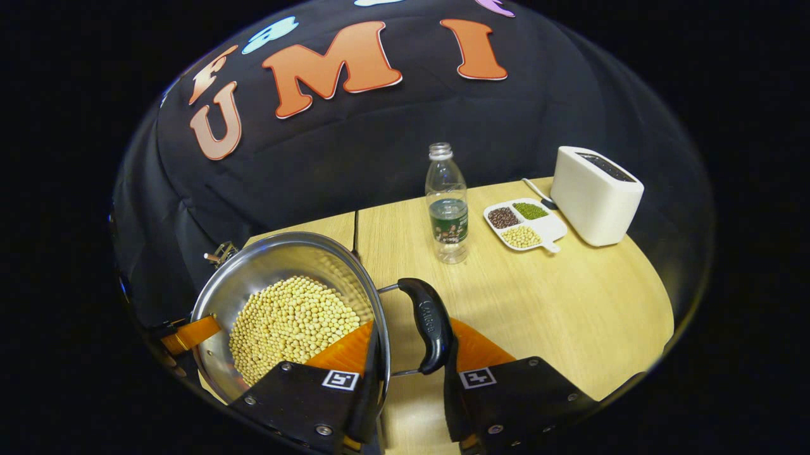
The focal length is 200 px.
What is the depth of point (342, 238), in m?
0.46
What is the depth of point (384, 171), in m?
0.55
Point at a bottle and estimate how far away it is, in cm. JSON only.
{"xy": [445, 185], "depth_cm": 25.1}
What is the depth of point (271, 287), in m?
0.21
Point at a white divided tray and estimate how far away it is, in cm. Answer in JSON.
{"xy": [549, 228], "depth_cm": 33.5}
